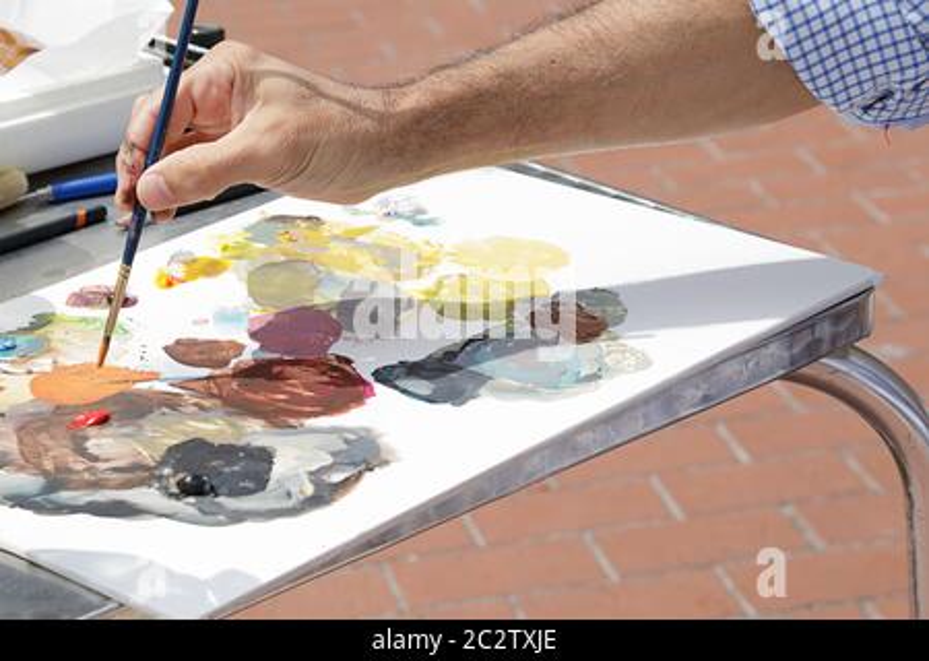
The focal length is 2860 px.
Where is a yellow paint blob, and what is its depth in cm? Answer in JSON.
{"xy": [479, 296], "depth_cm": 143.9}
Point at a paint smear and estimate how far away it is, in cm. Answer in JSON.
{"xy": [527, 356], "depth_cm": 137.6}
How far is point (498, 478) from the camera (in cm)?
128.3
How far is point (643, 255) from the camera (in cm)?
147.3
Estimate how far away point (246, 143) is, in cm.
133.7
